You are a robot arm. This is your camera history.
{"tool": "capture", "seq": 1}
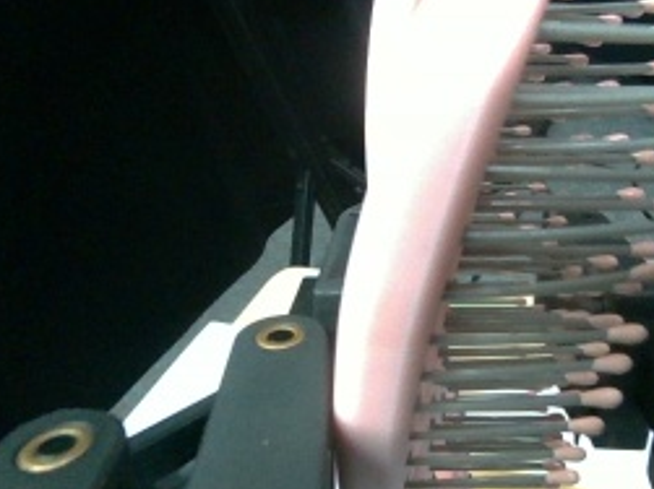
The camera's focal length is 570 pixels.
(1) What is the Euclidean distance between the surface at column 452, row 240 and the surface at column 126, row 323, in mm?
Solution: 1225 mm
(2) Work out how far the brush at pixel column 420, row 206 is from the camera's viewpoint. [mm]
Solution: 55 mm
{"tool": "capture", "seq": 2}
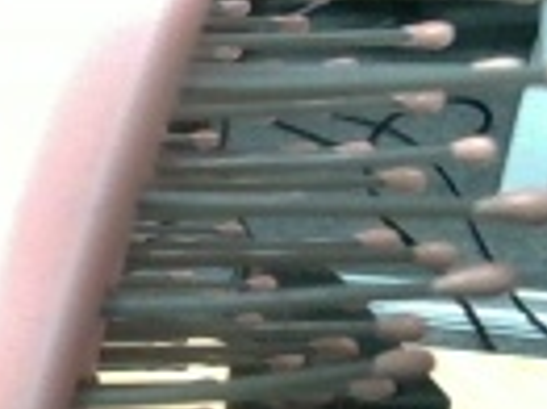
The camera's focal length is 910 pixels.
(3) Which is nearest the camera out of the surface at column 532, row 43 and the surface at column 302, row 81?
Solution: the surface at column 302, row 81
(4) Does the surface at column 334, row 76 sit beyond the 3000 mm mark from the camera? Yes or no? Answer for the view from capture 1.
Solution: no
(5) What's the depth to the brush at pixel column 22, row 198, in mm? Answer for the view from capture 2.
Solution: 53 mm
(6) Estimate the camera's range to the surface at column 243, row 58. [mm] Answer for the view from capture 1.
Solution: 1333 mm
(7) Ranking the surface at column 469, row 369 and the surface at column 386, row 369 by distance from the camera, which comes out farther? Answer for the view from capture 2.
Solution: the surface at column 469, row 369
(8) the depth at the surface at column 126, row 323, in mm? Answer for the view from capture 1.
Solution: 1203 mm
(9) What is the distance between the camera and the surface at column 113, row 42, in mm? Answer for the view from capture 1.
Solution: 1130 mm
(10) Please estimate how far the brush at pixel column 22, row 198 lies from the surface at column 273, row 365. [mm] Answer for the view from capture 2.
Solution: 31 mm
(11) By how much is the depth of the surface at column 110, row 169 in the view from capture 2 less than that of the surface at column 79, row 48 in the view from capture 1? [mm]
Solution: 1022 mm
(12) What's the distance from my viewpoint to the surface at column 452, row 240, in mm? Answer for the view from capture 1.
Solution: 57 mm
